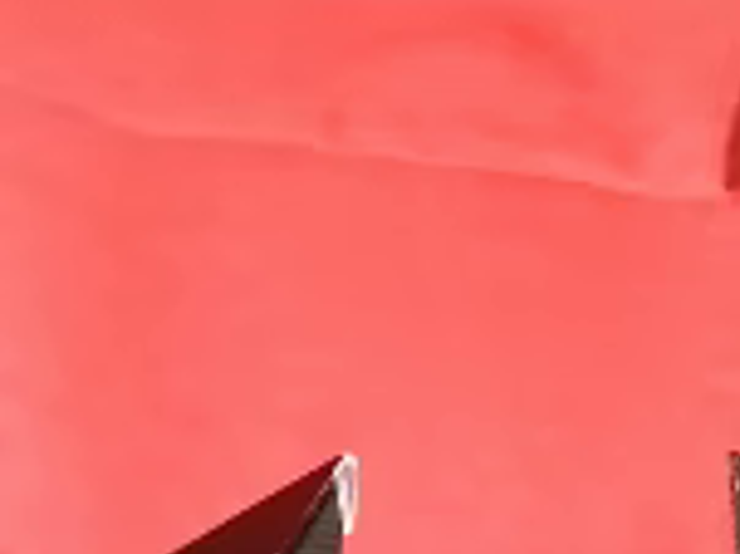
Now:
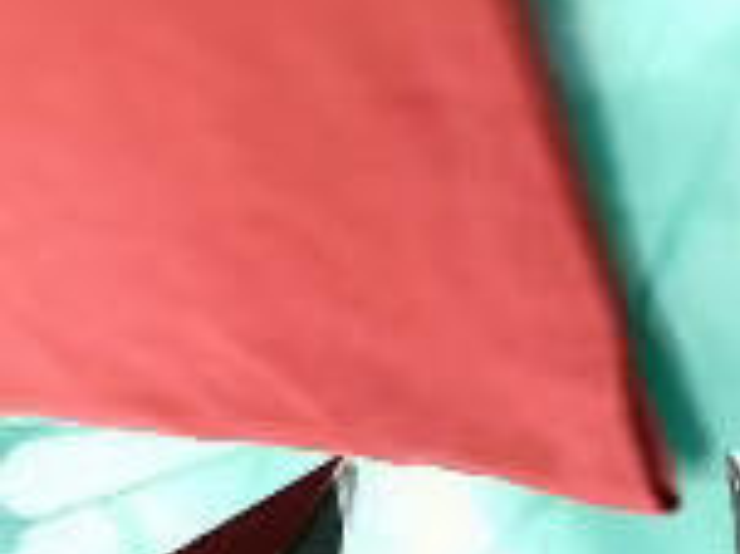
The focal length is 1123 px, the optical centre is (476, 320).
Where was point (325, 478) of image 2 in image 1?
on the gripper
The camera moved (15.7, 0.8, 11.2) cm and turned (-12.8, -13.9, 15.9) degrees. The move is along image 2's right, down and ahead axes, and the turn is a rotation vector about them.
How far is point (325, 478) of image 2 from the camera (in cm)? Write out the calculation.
Same point in image 1: it moves with the camera, so can't triangulate
Estimated depth ≈ 15.8 cm
